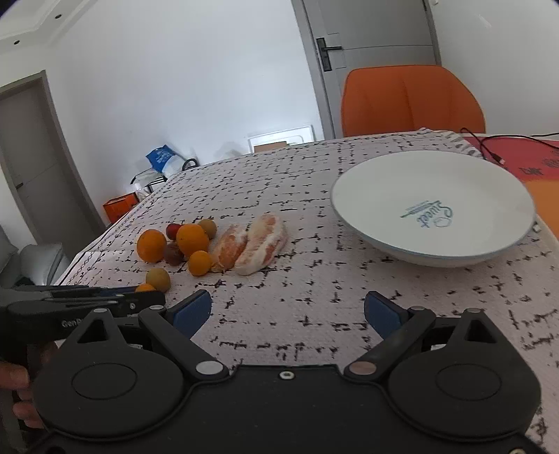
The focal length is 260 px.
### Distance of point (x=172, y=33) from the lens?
1364 mm.

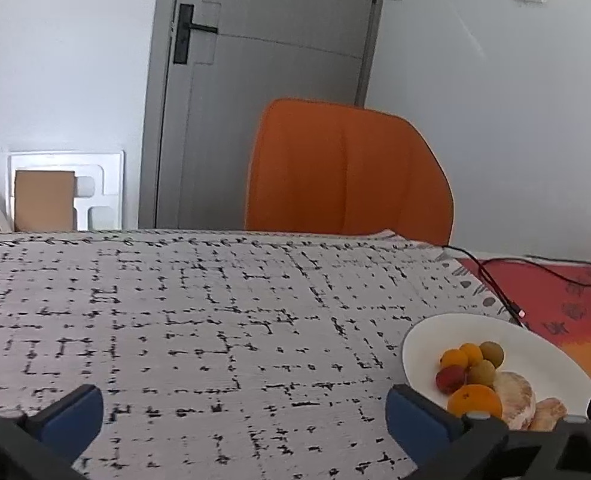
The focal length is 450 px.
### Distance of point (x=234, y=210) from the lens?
1836 mm.

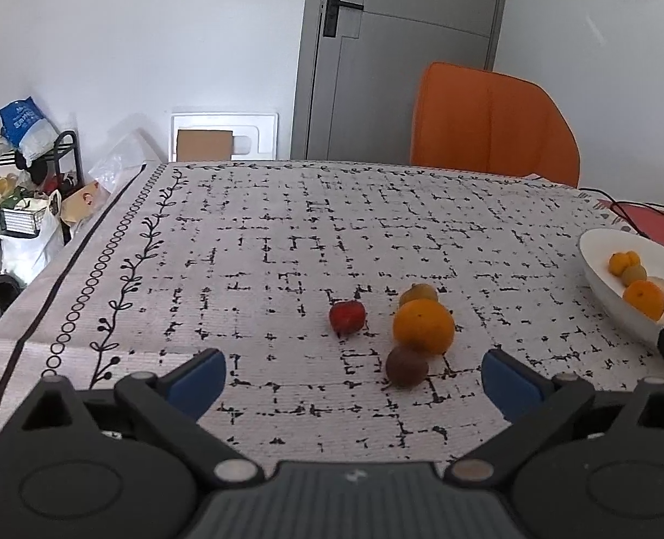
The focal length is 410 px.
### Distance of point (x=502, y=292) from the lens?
321 mm.

